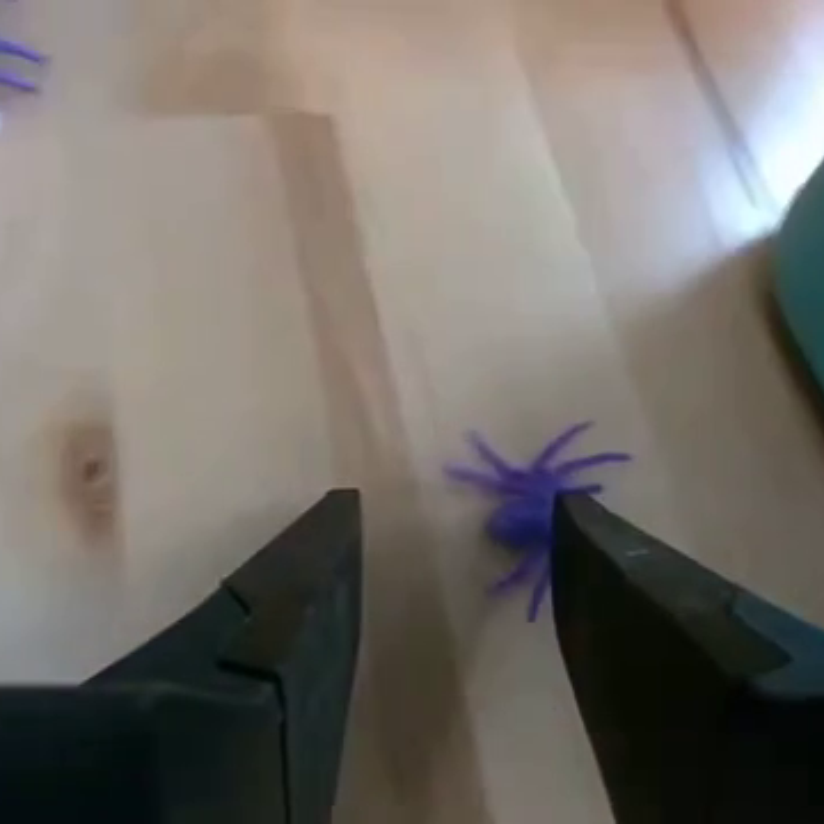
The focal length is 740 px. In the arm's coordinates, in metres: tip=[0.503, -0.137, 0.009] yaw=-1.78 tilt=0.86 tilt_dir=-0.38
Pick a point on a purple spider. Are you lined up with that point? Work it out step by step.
Purple spider: pixel (529, 511)
Spot straight below the gripper: (458, 547)
Error right in the image ≈ 0.013 m
Error up in the image ≈ 0.007 m
Image right, in the arm's axes = (cos(yaw), sin(yaw)) = (cos(-1.78), sin(-1.78)) = (-0.208, -0.978)
Image up, in the arm's axes = (-sin(yaw), cos(yaw)) = (0.978, -0.208)
Move = error right * image right + error up * image up = 0.013 * (-0.208, -0.978) + 0.007 * (0.978, -0.208) = (0.004, -0.014) m
Goal = tip + move = (0.503, -0.137) + (0.004, -0.014) = (0.507, -0.151) m
Distance to move = sqrt(0.004^2 + (-0.014)^2) = 0.015 m
Lined up (within 0.02 m)? 0.015 < 0.02, so yes
